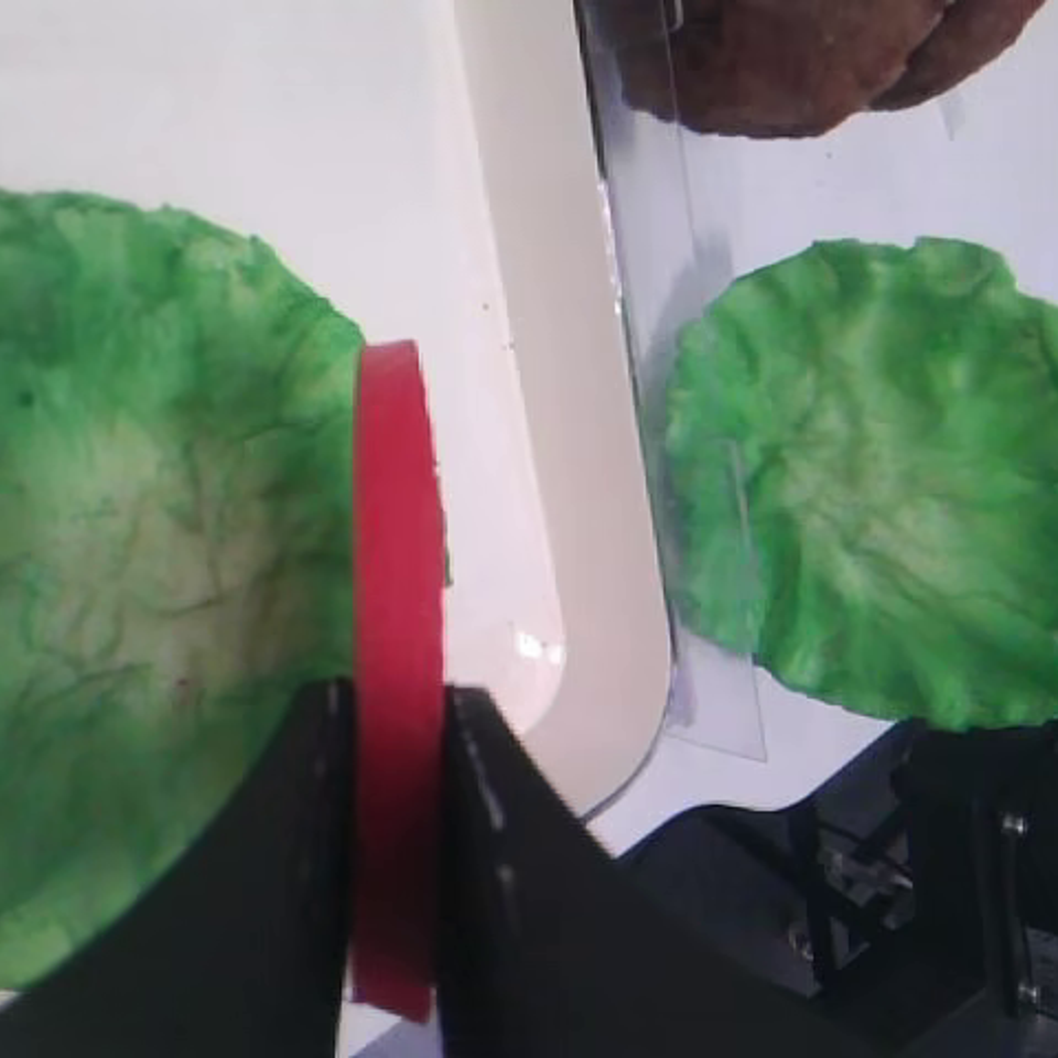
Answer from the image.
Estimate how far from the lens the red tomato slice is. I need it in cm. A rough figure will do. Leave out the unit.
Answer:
11
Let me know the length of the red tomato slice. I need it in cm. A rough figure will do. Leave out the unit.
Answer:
7
